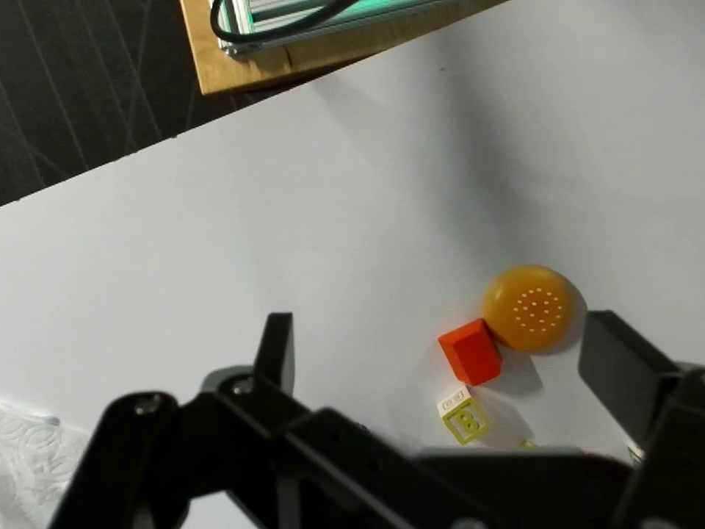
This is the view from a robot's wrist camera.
**Depth estimate for the spot at pixel (x=258, y=253), please. [cm] A rough figure will do.**
46 centimetres

**Depth estimate for the spot at pixel (x=65, y=348), please. [cm] A rough figure will do.**
48 centimetres

**Depth estimate for the spot at pixel (x=20, y=324), please. [cm] A rough figure will do.**
48 centimetres

**Depth estimate for the spot at pixel (x=653, y=262), please. [cm] A rough figure will do.**
44 centimetres

**Depth estimate for the spot at pixel (x=490, y=203), please. [cm] A rough figure will do.**
44 centimetres

**Depth estimate for the spot at pixel (x=228, y=68), please. [cm] A rough figure will do.**
57 centimetres

**How far apart, point to point, are the spot at pixel (x=258, y=253) and the spot at pixel (x=653, y=262), in cm? A rough figure will do.**
32 centimetres

**From the spot at pixel (x=20, y=324), how far is the spot at pixel (x=490, y=203), in cm? A rough figure will do.**
43 centimetres

